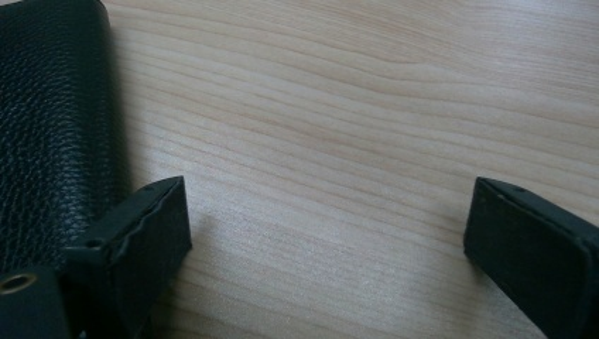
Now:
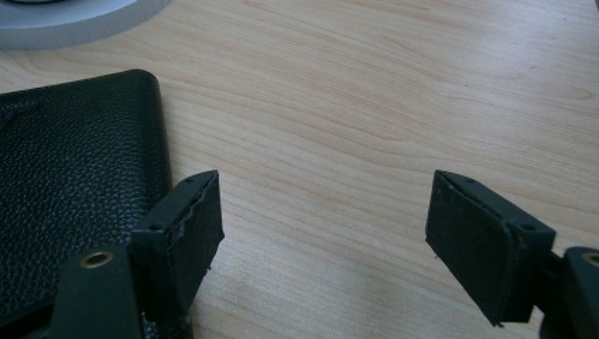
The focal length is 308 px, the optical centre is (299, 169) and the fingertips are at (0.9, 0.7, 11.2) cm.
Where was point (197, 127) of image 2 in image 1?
[158, 62]
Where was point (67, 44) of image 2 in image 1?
out of view
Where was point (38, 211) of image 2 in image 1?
out of view
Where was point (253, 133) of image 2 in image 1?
[228, 65]
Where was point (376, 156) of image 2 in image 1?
[383, 84]
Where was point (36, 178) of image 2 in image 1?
out of view
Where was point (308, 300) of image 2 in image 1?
[299, 265]
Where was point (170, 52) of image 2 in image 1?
out of view
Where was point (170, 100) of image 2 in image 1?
[124, 32]
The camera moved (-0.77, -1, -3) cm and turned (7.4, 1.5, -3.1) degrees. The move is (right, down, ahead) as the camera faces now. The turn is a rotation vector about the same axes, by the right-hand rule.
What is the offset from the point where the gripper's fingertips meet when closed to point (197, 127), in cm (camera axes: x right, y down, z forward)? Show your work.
Same point in image 1: (158, 62)
Lens distortion: small
With the camera's turn undone = (158, 62) rotated by (-7.4, -1.5, 3.1) degrees = (158, 97)
Parallax in x = 158 − 197 = -39 px
Pixels from centre = 158 − 299 = -141 px
Depth = (focal length × move right − pixels from centre × move ahead) / parallax = (308 × (-0.77) − (-141) × (-3)) / (-39) = (-237.16 − 423) / (-39) = -660.16 / (-39) = 16.9 cm
Right of the camera = (x − centre x) × depth / focal length = (197 − 299) × 16.9 / 308 = -5.6 cm
Down from the camera = (y − centre y) × depth / focal length = (127 − 169) × 16.9 / 308 = -2.3 cm
Offset = (right, down, depth) − fingertips = (-5.6, -2.3, 16.9) − (0.9, 0.7, 11.2) = (-6.5, -3.0, 5.7) cm
Between the fingers? no
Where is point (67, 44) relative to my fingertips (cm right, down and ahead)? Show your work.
Same point in image 1: out of view, so can't triangulate
Estimated depth ≈ 20.2 cm
Right of the camera ≈ -15.4 cm
Down from the camera ≈ -8.3 cm
Offset = (right, down, depth) − fingertips = (-15.4, -8.3, 20.2) − (0.9, 0.7, 11.2) = (-16.3, -9.0, 9.0) cm
Between the fingers? no
